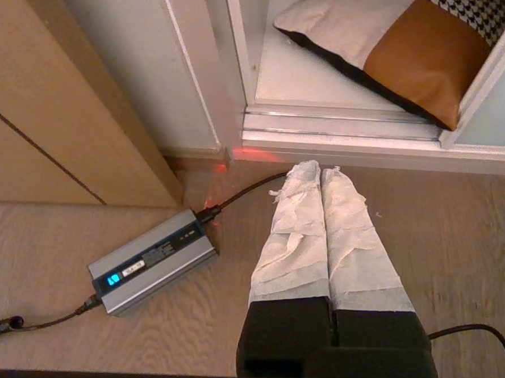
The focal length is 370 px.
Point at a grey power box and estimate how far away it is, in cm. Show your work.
Pixel: (173, 247)
Endpoints: (96, 294), (204, 232)
Apparent span = √((204 − 96)² + (294 − 232)²) = 125 px
Actual span ≈ 21.1 cm
Depth = focal length × actual span / apparent span = 370 × 21.1 / 125 = 62.5 cm
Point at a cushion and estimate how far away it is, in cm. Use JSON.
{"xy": [405, 34], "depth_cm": 67.1}
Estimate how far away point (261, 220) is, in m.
0.746
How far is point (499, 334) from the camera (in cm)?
64.4
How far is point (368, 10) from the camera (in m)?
0.708
